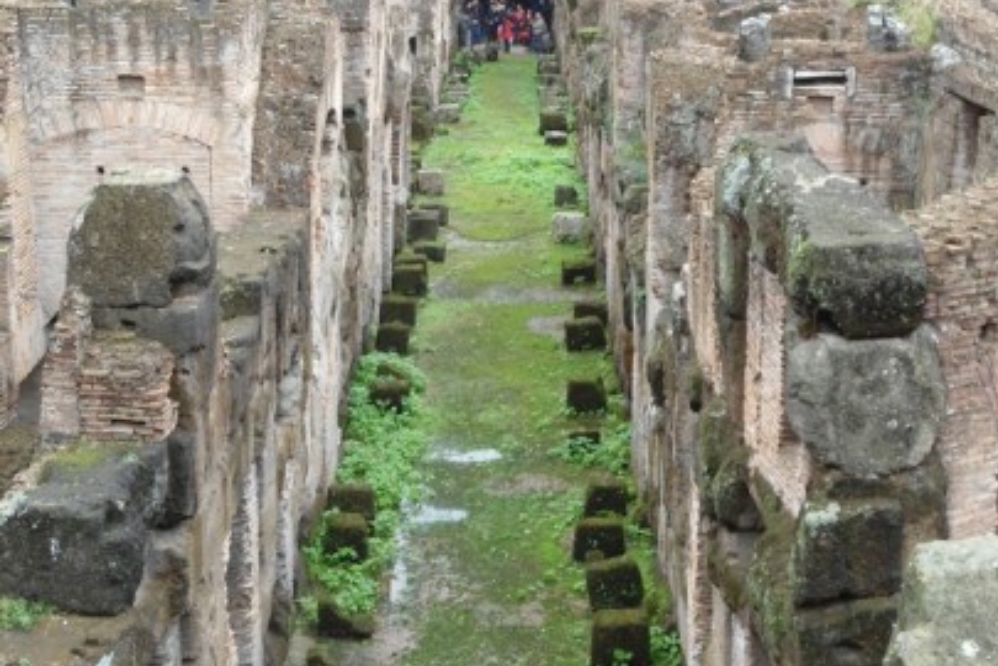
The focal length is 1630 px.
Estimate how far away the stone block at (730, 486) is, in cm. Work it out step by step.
Opposite edges: (730, 453), (752, 531)
Real size ≈ 36.7 cm
Size in the image = √((752 − 730)² + (531 − 453)²) = 81 px
Depth = focal length × real size / size in the image = 1630 × 36.7 / 81 = 738.5 cm
